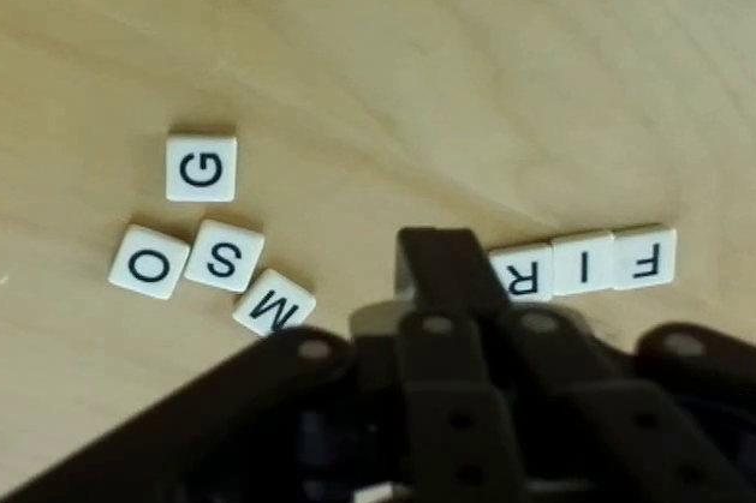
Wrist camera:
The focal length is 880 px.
the tile located at (x=152, y=253) real width: 1.9 cm
